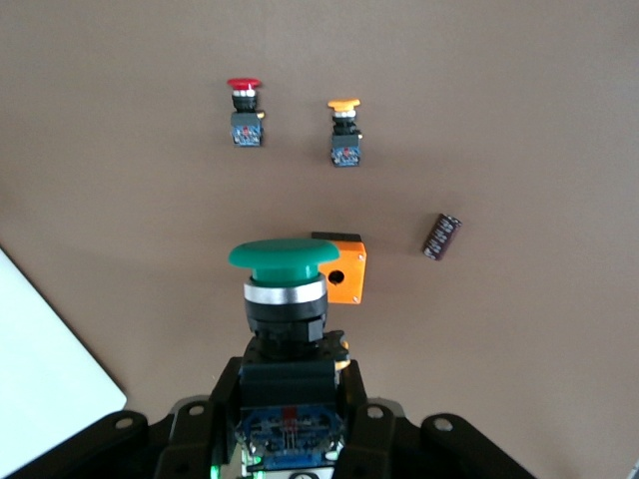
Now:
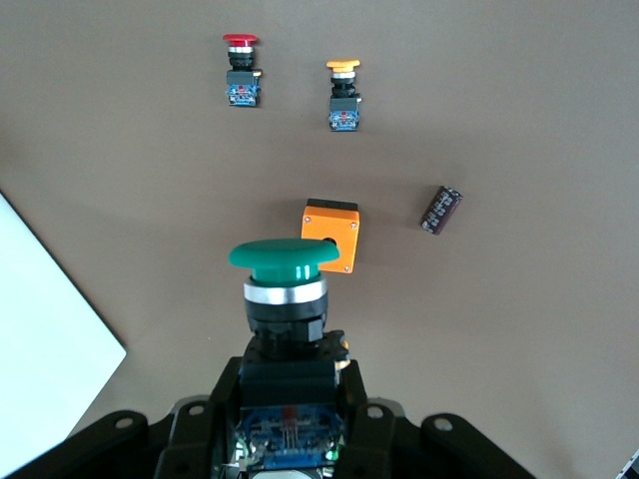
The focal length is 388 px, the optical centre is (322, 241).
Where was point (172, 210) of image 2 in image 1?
[175, 250]
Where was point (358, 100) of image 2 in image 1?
[360, 136]
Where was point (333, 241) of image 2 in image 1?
[341, 273]
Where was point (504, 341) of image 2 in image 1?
[508, 360]
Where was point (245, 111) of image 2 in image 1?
[249, 151]
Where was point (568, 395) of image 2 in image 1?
[573, 409]
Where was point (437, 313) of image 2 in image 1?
[443, 337]
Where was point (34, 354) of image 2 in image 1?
[35, 410]
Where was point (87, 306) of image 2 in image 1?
[86, 354]
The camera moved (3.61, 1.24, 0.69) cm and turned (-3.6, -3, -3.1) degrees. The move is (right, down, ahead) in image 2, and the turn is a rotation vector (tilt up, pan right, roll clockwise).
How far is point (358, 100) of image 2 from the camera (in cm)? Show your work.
In image 1: (360, 136)
Lens distortion: small
Corrected for the turn = (360, 136) rotated by (3.6, 3, 3.1) degrees = (388, 111)
Disparity in x = 388 − 358 = 30 px
Pixels from centre = 388 − 322 = 66 px
Depth = (focal length × move right − pixels from centre × move ahead) / disparity = (388 × 3.61 − 66 × 0.69) / 30 = (1400.68 − 45.54) / 30 = 1355.14 / 30 = 45.2 cm
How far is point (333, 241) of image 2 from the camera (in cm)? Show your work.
In image 1: (341, 273)
Lens distortion: small
Corrected for the turn = (341, 273) rotated by (3.6, 3, 3.1) degrees = (360, 250)
Disparity in x = 360 − 333 = 27 px
Pixels from centre = 360 − 322 = 38 px
Depth = (focal length × move right − pixels from centre × move ahead) / disparity = (388 × 3.61 − 38 × 0.69) / 27 = (1400.68 − 26.22) / 27 = 1374.46 / 27 = 50.9 cm
